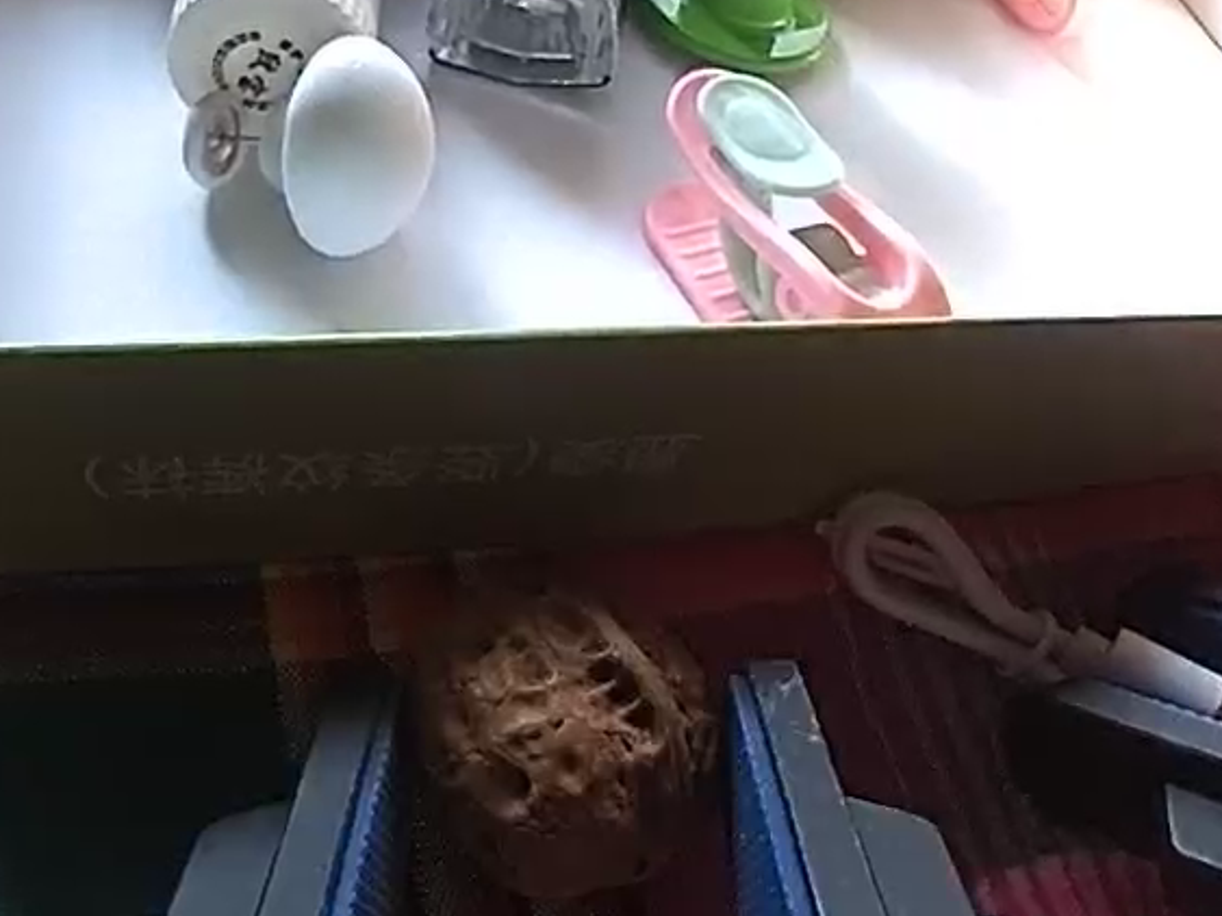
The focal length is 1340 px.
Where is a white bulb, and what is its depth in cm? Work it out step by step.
Pixel: (352, 155)
Endpoints: (355, 35), (355, 255)
Apparent span = 255 - 35 = 220 px
Actual span ~ 2.6 cm
Distance from the camera = focal length * actual span / apparent span = 1340 * 2.6 / 220 = 15.8 cm
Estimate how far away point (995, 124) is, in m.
0.21
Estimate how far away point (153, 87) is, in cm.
17.8
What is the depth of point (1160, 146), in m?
0.22
